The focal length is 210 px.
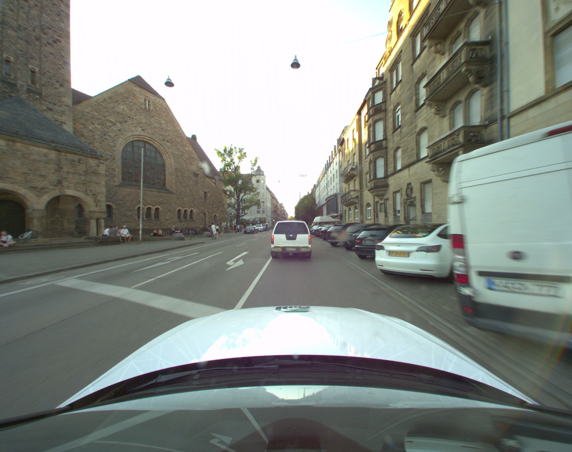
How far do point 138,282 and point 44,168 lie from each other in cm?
1523

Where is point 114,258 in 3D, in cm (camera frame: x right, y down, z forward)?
(-845, 161, 1028)

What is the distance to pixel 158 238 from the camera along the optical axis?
2014 centimetres

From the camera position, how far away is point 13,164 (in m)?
12.8

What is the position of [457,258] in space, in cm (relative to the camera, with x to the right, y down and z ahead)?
(213, 42, 272)

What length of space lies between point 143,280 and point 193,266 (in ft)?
6.31

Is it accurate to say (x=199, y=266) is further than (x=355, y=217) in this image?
No

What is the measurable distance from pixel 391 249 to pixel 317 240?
15.5 m

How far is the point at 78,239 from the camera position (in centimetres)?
1663

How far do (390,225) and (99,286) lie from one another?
9.68 m

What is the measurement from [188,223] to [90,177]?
1620cm

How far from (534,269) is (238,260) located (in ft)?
27.7

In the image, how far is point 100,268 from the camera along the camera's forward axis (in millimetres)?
8198

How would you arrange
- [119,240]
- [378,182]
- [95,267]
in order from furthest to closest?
[378,182] → [119,240] → [95,267]

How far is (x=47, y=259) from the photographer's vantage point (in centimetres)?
986

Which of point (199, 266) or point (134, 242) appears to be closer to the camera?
point (199, 266)

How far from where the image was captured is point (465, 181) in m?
2.67

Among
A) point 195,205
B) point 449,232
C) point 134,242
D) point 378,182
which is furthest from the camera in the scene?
point 195,205

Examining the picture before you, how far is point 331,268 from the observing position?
25.1ft

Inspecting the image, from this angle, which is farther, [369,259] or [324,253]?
[324,253]

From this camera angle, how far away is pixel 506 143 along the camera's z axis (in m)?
2.40

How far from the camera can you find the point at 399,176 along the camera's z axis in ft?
59.1

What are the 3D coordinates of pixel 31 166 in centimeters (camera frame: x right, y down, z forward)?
(-1623, -361, 1345)
